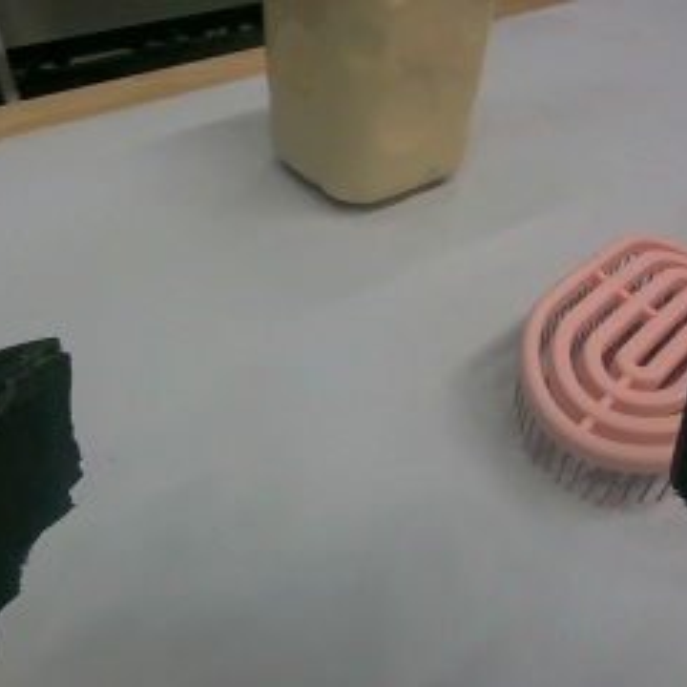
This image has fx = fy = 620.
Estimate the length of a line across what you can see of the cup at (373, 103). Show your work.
Real size ~ 9.6 cm
Edge pixels: (270, 103), (473, 103)
Size in pixels = 473 - 270 = 203 px
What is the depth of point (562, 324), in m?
0.20
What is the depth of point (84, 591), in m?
0.17
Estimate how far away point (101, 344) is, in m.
0.23
